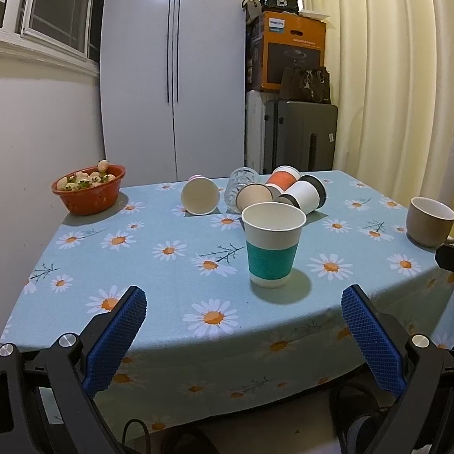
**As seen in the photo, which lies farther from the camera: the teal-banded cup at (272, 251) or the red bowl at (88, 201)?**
red bowl

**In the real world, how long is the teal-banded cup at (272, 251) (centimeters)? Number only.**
10.7

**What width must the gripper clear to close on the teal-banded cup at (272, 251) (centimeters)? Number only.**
6.0

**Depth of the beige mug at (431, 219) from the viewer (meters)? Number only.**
0.352

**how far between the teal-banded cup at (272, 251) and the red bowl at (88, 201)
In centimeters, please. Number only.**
40.1

